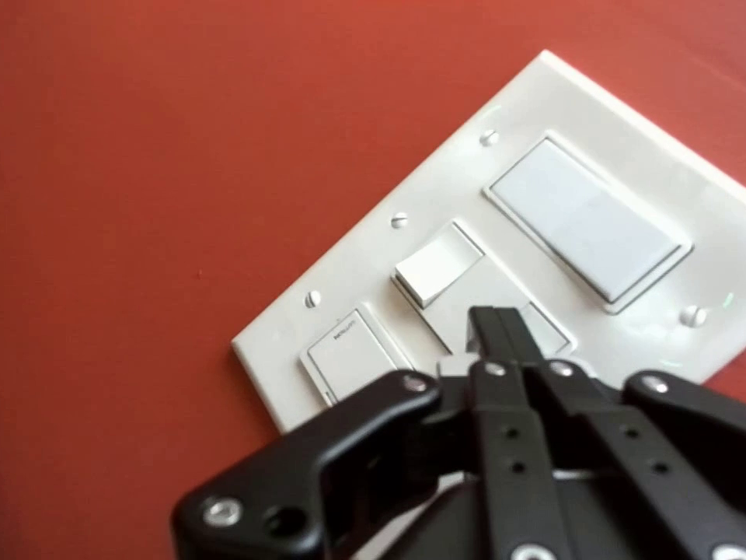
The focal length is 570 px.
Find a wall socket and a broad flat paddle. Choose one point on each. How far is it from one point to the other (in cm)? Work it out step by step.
Wall socket: pixel (521, 256), depth ≈ 19.1 cm
Broad flat paddle: pixel (588, 222), depth ≈ 18.6 cm
Difference across the image ≈ 2.3 cm
Depth difference = 19.1 − 18.6 = 0.5 cm
Distance = √(difference across the image² + depth difference²) = √(2.3² + 0.5²) = 2.4 cm
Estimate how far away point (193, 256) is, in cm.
25.4
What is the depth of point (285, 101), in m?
0.26
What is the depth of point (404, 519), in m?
0.12
